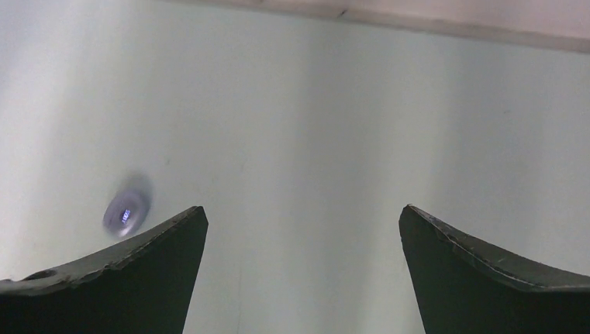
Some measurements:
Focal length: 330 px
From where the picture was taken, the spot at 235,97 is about 18.8 in away.
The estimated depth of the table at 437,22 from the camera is 18.6 in.
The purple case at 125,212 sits 17.1 in from the camera.
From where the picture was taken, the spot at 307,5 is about 19.7 in away.
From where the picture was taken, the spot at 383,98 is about 17.9 in away.
